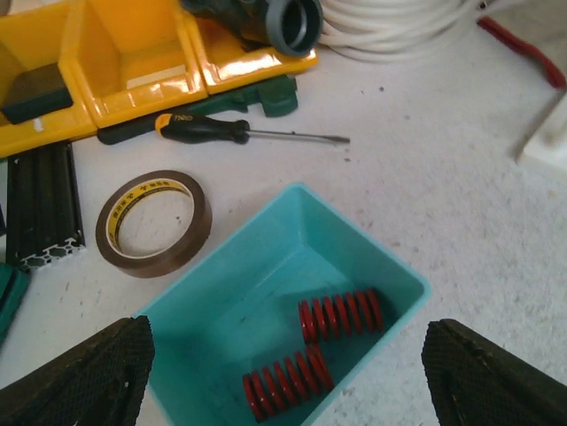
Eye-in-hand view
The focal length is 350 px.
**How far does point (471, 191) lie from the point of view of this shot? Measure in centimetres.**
28.7 centimetres

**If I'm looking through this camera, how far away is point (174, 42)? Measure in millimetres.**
452 millimetres

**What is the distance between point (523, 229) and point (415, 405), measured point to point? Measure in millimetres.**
156 millimetres

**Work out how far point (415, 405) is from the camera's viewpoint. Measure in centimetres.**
21.6 centimetres

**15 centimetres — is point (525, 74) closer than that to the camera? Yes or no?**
no

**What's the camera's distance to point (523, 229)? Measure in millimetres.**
264 millimetres

